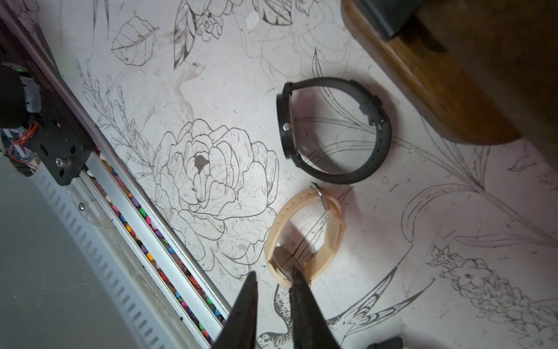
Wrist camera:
how far r the fingers from the slim black watch at (287, 130)
(Unit: centimeters)
Answer:
7.4 centimeters
how far r the fingers from the beige watch at (334, 224)
(Unit: centimeters)
Answer:
6.2 centimeters
